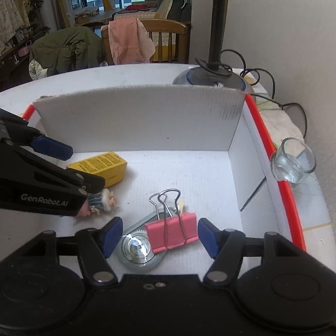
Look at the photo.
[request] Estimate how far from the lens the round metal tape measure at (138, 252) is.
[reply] 19.3 centimeters
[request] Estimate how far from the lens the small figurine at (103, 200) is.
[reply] 21.7 centimeters
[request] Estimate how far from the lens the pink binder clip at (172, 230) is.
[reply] 18.8 centimeters
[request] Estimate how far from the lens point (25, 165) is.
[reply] 8.9 centimeters
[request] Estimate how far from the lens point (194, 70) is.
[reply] 39.3 centimeters
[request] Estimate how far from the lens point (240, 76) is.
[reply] 39.1 centimeters
